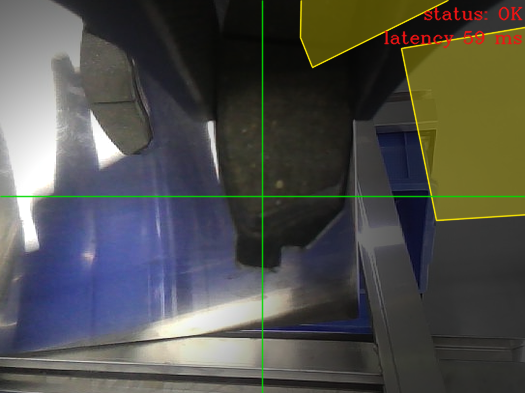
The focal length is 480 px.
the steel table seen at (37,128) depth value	37.9 cm
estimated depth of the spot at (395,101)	102.1 cm
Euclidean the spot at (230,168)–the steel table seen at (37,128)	32.0 cm
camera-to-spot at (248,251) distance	11.2 cm
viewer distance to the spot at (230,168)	10.8 cm
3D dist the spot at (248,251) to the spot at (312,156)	2.7 cm
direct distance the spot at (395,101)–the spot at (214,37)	97.3 cm
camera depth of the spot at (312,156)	10.8 cm
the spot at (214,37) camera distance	10.9 cm
